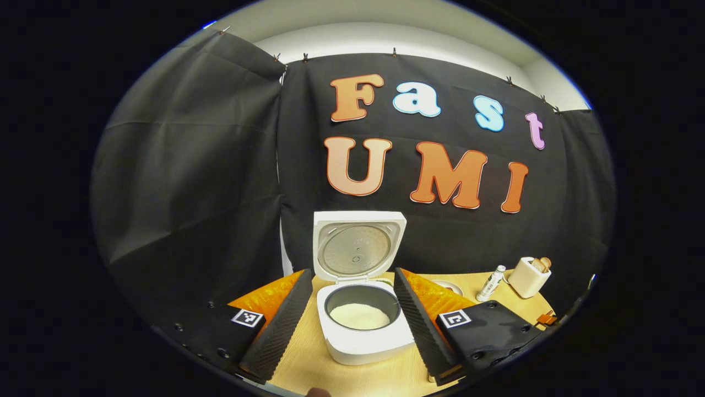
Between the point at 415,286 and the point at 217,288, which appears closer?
the point at 415,286

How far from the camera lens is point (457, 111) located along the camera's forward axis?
0.652 m

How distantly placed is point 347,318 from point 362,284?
0.484 ft

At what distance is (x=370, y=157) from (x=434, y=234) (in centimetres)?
53.6

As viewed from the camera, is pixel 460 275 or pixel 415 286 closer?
pixel 415 286

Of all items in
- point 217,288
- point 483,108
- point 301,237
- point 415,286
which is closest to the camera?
point 415,286

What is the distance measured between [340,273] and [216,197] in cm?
56.6

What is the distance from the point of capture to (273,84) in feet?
2.459

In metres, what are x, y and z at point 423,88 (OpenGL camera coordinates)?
(0.367, 0.644, -0.671)

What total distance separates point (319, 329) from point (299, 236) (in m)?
0.676

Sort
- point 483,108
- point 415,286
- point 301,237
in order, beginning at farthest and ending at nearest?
point 301,237 → point 483,108 → point 415,286

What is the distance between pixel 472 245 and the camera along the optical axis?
748 millimetres

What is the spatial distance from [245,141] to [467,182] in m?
1.070

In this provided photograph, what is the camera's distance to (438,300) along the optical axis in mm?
85

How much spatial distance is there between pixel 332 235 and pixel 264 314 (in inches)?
13.22

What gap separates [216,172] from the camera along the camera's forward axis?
529mm

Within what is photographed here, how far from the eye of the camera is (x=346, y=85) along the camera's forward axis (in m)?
0.765

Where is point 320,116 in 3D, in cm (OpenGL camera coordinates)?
(-17.2, 51.5, -84.5)

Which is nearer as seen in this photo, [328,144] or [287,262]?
[328,144]

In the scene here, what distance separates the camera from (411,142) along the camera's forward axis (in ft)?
2.460

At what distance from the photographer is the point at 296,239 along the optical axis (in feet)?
3.346

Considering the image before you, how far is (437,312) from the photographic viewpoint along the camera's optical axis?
0.073 metres

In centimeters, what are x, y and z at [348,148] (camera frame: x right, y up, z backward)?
(-1.8, 28.8, -84.0)
